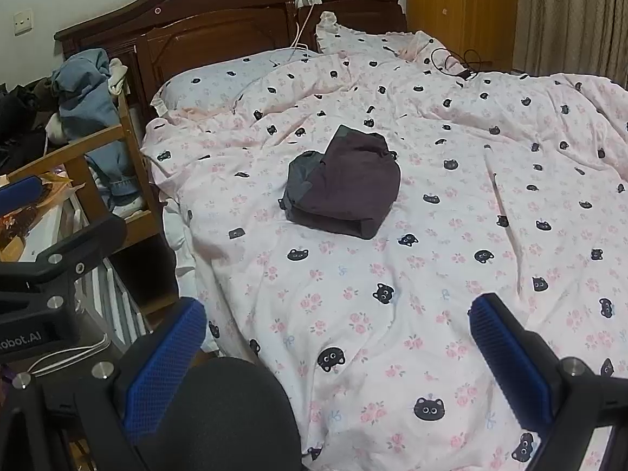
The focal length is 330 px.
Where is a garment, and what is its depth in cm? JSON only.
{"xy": [345, 188], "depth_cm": 52.9}
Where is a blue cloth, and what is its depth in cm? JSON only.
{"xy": [80, 83], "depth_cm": 73.0}
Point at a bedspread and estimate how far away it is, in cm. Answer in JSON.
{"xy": [622, 232], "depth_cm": 47.3}
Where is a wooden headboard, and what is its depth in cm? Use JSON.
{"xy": [233, 7], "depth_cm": 120.0}
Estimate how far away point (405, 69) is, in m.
1.093
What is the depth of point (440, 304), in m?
0.402
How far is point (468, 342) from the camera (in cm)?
34.6
